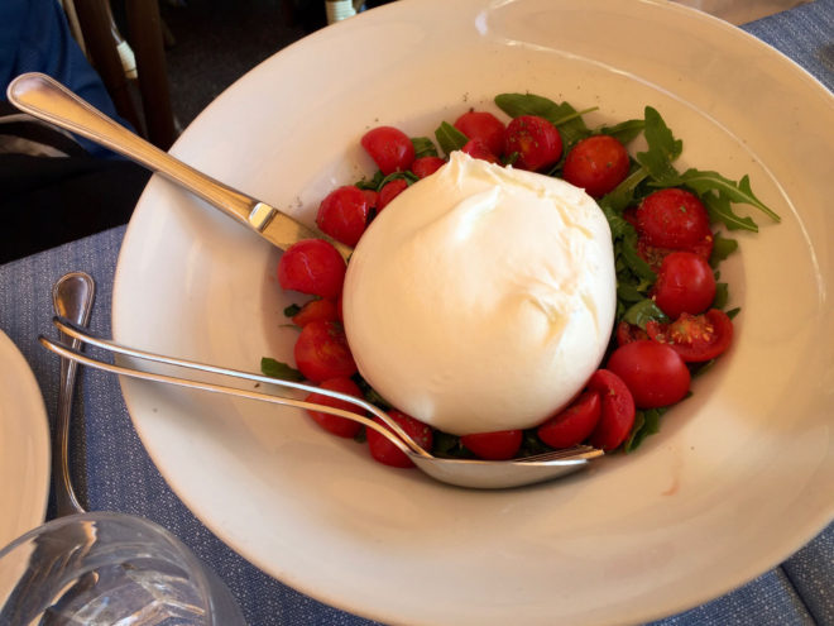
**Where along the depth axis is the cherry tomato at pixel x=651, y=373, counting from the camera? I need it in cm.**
38.0 centimetres

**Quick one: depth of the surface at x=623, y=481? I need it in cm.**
35.2 centimetres

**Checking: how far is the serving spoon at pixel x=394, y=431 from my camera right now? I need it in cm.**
37.2 centimetres

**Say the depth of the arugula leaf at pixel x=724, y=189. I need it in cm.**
39.6 centimetres

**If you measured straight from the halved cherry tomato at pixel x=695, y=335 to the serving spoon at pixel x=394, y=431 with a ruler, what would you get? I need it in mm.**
117 millimetres

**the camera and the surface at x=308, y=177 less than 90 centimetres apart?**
Yes

